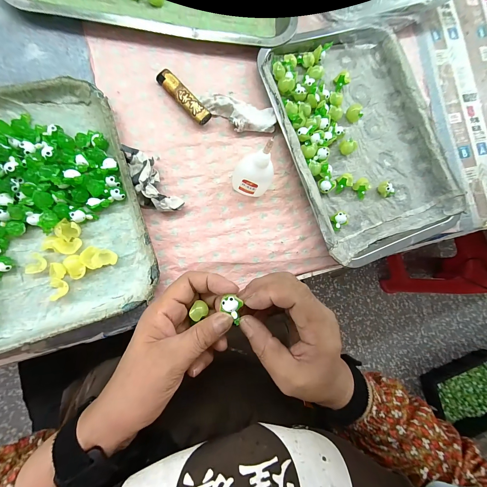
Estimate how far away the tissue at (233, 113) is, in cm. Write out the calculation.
Endpoints: (200, 100), (276, 121)
Actual span: about 10.1 cm
Apparent span = sqrt((276 - 200)^2 + (121 - 100)^2) = 79 px
Focal length: about 240 px
Distance = focal length * actual span / apparent span = 240 * 10.1 / 79 = 30.7 cm
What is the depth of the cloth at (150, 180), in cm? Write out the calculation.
Endpoints: (122, 144), (169, 211)
Actual span: about 9.4 cm
Apparent span = sqrt((169 - 122)^2 + (211 - 144)^2) = 82 px
Distance = focal length * actual span / apparent span = 240 * 9.4 / 82 = 27.5 cm
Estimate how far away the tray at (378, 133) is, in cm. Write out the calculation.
Endpoints: (313, 31), (400, 250)
Actual span: about 32.3 cm
Apparent span = sqrt((400 - 313)^2 + (250 - 31)^2) = 236 px
Distance = focal length * actual span / apparent span = 240 * 32.3 / 236 = 32.8 cm
